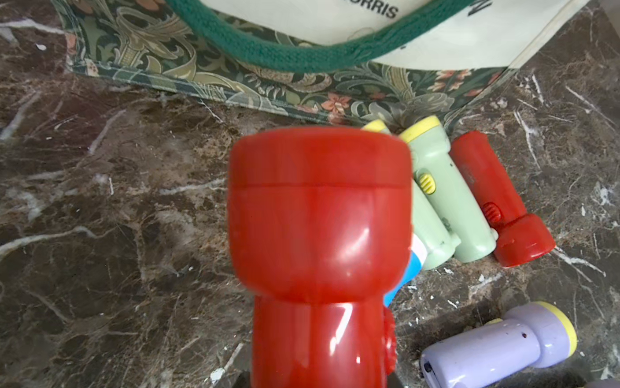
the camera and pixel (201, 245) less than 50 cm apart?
Yes.
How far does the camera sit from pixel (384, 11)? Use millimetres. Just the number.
165
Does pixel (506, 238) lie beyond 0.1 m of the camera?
Yes.
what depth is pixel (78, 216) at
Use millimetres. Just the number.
204
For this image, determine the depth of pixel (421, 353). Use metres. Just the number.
0.231
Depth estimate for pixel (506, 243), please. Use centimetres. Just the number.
25.6
